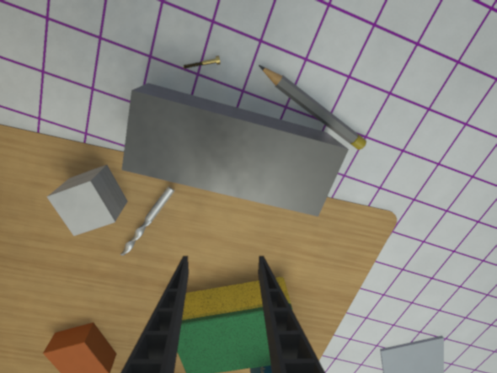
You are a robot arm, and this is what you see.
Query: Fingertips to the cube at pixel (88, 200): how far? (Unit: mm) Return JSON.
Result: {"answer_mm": 108}
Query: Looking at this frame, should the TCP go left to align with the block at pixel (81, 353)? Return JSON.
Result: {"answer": true}
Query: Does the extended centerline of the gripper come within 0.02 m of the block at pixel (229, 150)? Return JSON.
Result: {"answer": false}
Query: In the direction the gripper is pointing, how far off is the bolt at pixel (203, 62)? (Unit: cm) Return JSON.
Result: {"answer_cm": 8.1}
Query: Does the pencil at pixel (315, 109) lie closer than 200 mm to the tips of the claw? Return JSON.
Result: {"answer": true}
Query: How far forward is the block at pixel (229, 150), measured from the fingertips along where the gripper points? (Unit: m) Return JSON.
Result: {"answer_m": 0.042}
